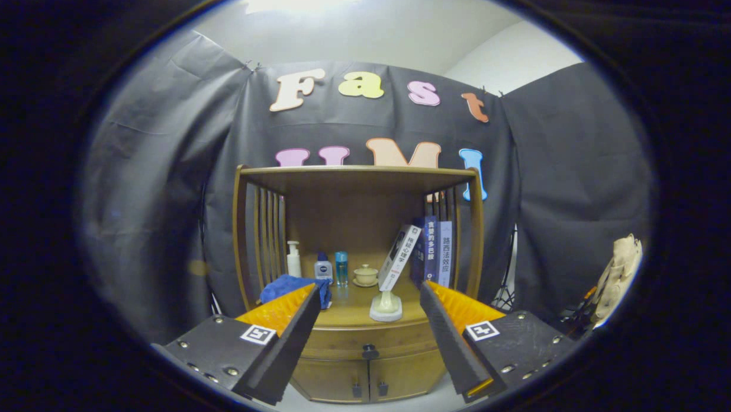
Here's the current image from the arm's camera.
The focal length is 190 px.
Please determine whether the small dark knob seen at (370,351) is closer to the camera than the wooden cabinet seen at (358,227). yep
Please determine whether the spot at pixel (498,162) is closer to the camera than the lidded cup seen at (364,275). nope
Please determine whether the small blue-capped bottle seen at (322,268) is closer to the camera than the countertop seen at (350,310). nope
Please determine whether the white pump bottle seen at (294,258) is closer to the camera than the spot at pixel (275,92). yep
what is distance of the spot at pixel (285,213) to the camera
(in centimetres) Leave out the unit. 66.0
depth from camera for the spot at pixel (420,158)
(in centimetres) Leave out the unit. 81.1
